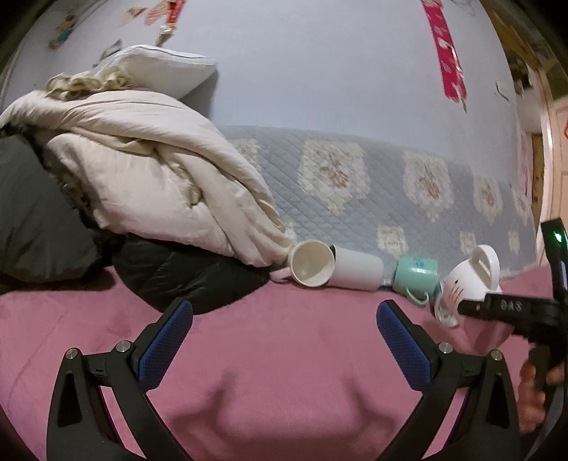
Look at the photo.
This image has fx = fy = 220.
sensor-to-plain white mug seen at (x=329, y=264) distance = 388 millimetres
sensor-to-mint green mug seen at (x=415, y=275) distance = 371 millimetres
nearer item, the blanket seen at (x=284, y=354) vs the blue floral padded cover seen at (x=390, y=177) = The blanket
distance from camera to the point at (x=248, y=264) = 350 millimetres
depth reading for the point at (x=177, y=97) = 530 millimetres
